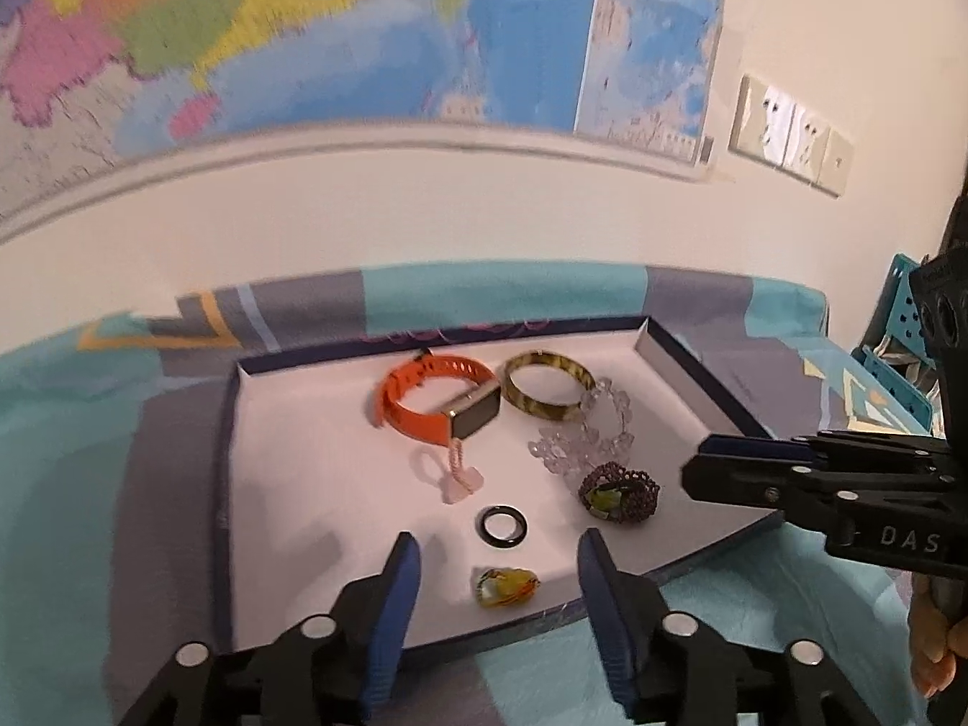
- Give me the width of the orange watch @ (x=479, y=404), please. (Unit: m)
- about 0.068 meters
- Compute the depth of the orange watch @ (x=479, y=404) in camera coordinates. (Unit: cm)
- about 23.7 centimeters
